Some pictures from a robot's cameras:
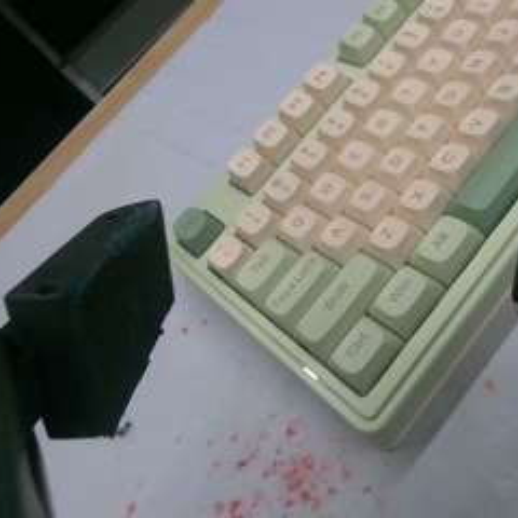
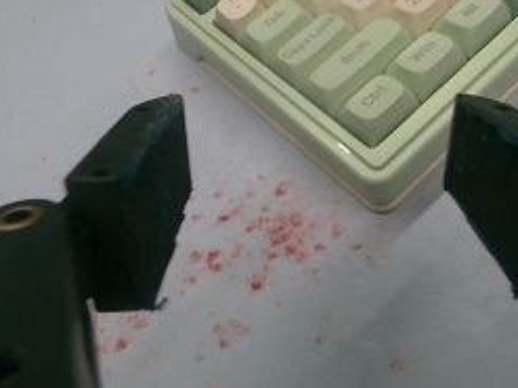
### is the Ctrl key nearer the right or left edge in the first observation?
Right

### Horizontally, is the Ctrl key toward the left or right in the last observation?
Right

